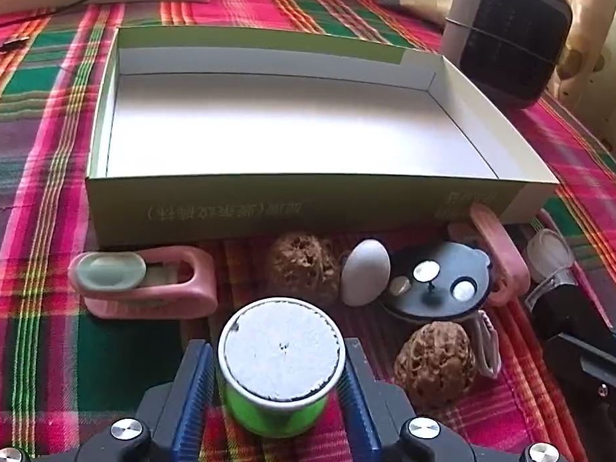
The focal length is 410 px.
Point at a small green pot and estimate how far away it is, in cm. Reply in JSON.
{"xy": [276, 373], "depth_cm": 10.0}
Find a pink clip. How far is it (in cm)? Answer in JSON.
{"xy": [147, 283], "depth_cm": 12.4}
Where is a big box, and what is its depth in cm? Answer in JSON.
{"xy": [312, 200], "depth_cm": 15.8}
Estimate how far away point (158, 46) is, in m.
0.227
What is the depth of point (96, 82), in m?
0.229
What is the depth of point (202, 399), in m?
0.098
